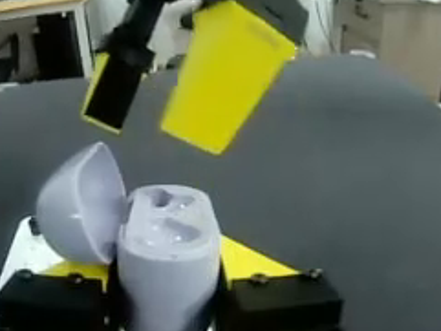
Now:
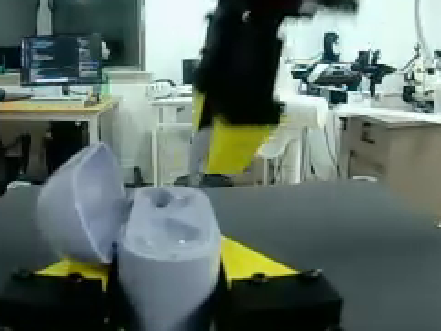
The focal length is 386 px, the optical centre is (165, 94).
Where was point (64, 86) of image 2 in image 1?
out of view
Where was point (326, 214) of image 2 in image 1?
[325, 92]
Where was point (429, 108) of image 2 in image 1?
out of view
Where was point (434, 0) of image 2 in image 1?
out of view
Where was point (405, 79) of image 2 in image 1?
out of view
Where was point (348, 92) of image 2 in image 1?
out of view
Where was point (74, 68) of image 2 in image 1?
out of view
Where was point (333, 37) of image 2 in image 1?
out of view
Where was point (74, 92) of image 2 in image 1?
out of view
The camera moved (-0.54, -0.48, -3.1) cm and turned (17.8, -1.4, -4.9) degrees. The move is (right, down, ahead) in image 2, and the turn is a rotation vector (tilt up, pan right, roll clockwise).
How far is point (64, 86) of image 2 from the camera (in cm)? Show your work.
In image 1: out of view, so can't triangulate
Depth by eye ≈ 248.2 cm
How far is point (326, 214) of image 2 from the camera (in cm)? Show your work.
In image 1: (325, 92)
Lens distortion: too large to triangulate
Depth by eye ≈ 51.4 cm
